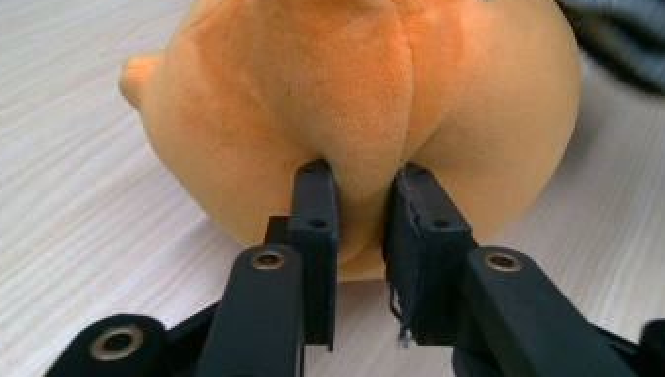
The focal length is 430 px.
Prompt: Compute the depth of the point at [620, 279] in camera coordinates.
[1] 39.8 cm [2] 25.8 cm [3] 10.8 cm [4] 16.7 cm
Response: 4

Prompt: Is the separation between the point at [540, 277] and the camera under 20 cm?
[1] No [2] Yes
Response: 2

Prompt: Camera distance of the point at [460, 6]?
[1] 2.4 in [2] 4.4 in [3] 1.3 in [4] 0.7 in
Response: 2

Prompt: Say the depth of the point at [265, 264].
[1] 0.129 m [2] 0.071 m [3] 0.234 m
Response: 2

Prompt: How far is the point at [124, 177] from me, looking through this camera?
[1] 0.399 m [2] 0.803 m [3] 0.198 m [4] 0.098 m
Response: 3

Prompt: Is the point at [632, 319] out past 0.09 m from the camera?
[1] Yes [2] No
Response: 1

